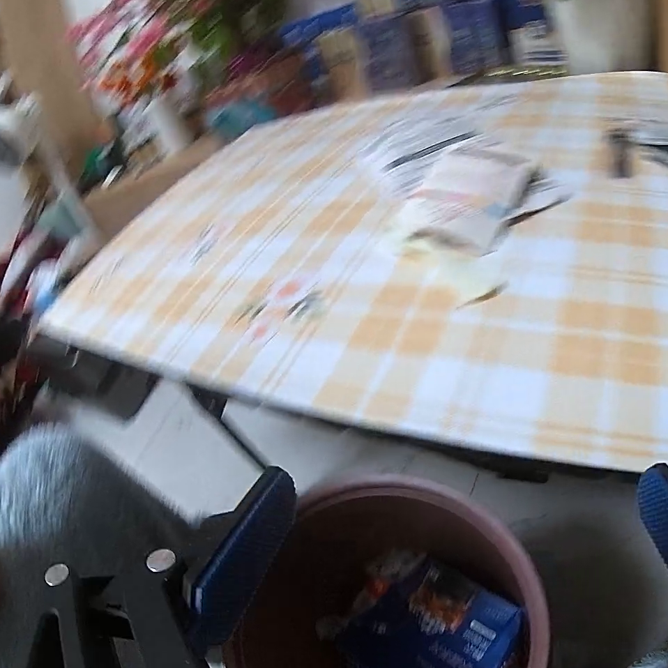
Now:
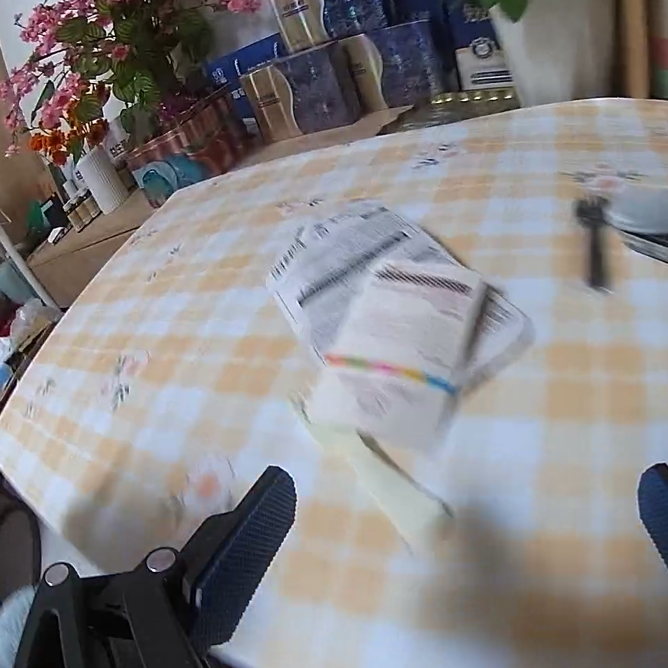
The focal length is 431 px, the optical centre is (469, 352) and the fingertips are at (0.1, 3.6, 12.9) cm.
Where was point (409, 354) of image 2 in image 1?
[476, 190]
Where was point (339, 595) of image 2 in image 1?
[402, 342]
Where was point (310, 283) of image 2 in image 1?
[396, 158]
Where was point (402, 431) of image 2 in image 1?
[468, 234]
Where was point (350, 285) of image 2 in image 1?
[429, 160]
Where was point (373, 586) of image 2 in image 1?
[432, 333]
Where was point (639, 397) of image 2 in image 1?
[649, 233]
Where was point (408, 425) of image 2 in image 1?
[473, 231]
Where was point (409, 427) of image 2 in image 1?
[474, 232]
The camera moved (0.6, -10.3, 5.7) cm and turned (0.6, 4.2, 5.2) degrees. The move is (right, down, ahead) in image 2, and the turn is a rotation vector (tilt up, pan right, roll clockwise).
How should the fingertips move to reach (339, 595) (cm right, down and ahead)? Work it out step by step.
Same point in image 1: (402, 342)
Lens distortion: too large to triangulate
Depth by eye ≈ 15.5 cm
Right of the camera ≈ -5.5 cm
Down from the camera ≈ 10.3 cm
From the fingertips = (right, down, depth) − fingertips = (-5.5, 10.3, 15.5) − (0.1, 3.6, 12.9) = (-5.6, 6.7, 2.6) cm
Between the fingers? no
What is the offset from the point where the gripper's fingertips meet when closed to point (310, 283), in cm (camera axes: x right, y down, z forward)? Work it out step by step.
Same point in image 1: (396, 158)
Lens distortion: too large to triangulate
Depth by eye ≈ 25.3 cm
Right of the camera ≈ -9.9 cm
Down from the camera ≈ -4.3 cm
From the fingertips = (right, down, depth) − fingertips = (-9.9, -4.3, 25.3) − (0.1, 3.6, 12.9) = (-10.0, -7.9, 12.4) cm
Between the fingers? no
